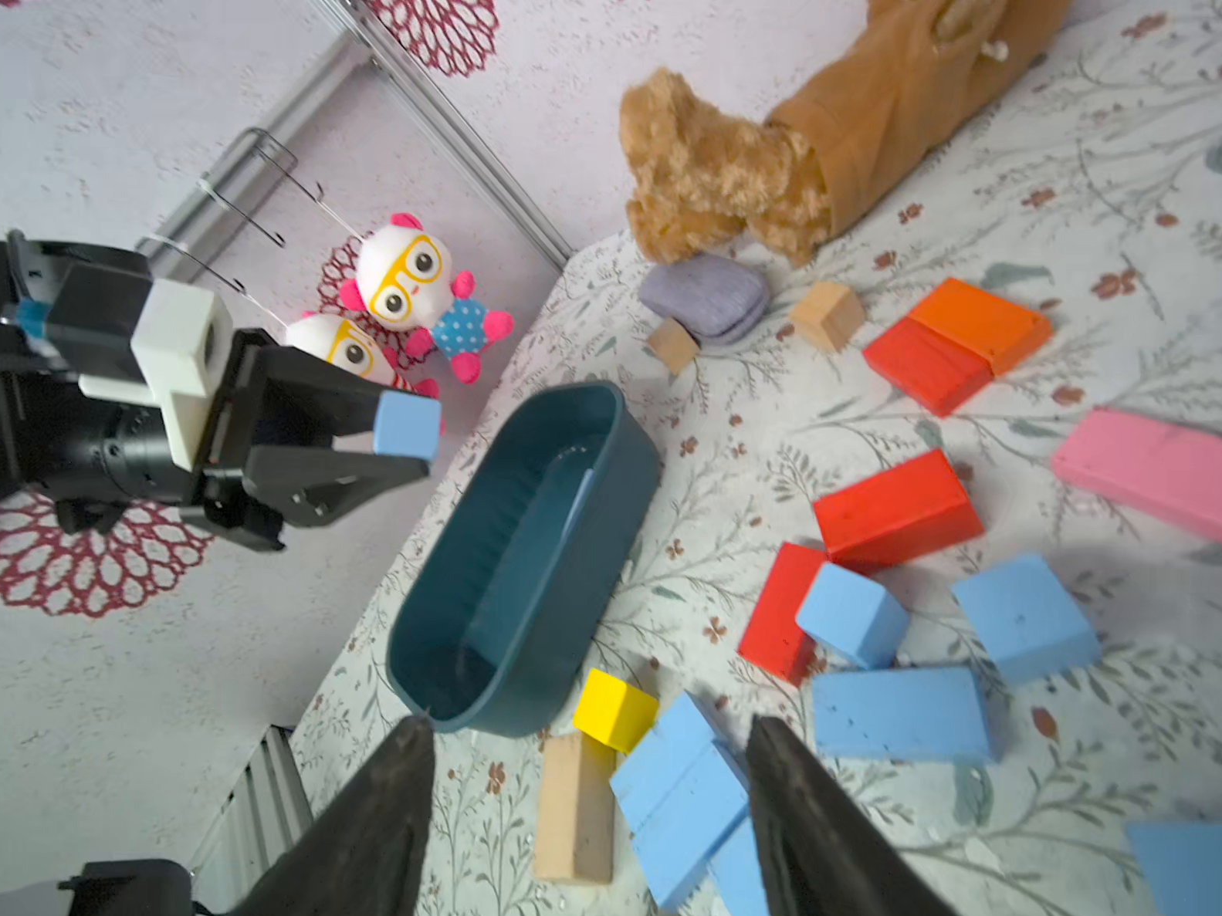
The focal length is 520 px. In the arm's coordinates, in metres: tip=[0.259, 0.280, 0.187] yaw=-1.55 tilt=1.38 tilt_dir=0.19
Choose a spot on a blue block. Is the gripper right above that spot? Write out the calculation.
Blue block: at (1037, 634)
Where the gripper would land: (930, 912)
Offset right in the image ~ 0.072 m
Offset up in the image ~ 0.058 m
Image right, in the arm's axes = (cos(yaw), sin(yaw)) = (cos(-1.55), sin(-1.55)) = (0.021, -1.000)
Image up, in the arm's axes = (-sin(yaw), cos(yaw)) = (1.000, 0.021)
Move = offset right * image right + offset up * image up = 0.072 * (0.021, -1.000) + 0.058 * (1.000, 0.021) = (0.060, -0.071) m
Target = tip + move = (0.259, 0.280) + (0.060, -0.071) = (0.319, 0.209) m
Length of the move = sqrt(0.060**2 + (-0.071)**2) = 0.093 m
Lined up (within 0.02 m)? 0.093 >= 0.02, so no
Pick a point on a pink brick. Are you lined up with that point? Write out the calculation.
Pink brick: at (1191, 484)
Where the gripper would land: (930, 912)
Offset right in the image ~ 0.136 m
Offset up in the image ~ 0.091 m
Image right, in the arm's axes = (cos(yaw), sin(yaw)) = (cos(-1.55), sin(-1.55)) = (0.021, -1.000)
Image up, in the arm's axes = (-sin(yaw), cos(yaw)) = (1.000, 0.021)
Move = offset right * image right + offset up * image up = 0.136 * (0.021, -1.000) + 0.091 * (1.000, 0.021) = (0.094, -0.134) m
Target = tip + move = (0.259, 0.280) + (0.094, -0.134) = (0.353, 0.146) m
Length of the move = sqrt(0.094**2 + (-0.134)**2) = 0.164 m
Lined up (within 0.02 m)? 0.164 >= 0.02, so no
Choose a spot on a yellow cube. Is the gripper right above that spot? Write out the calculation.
Yellow cube: at (614, 708)
Where the gripper would land: (930, 912)
Offset right in the image ~ -0.109 m
Offset up in the image ~ 0.085 m
Image right, in the arm's axes = (cos(yaw), sin(yaw)) = (cos(-1.55), sin(-1.55)) = (0.021, -1.000)
Image up, in the arm's axes = (-sin(yaw), cos(yaw)) = (1.000, 0.021)
Move = offset right * image right + offset up * image up = -0.109 * (0.021, -1.000) + 0.085 * (1.000, 0.021) = (0.083, 0.111) m
Target = tip + move = (0.259, 0.280) + (0.083, 0.111) = (0.342, 0.391) m
Length of the move = sqrt(0.083**2 + 0.111**2) = 0.139 m
Lined up (within 0.02 m)? 0.139 >= 0.02, so no
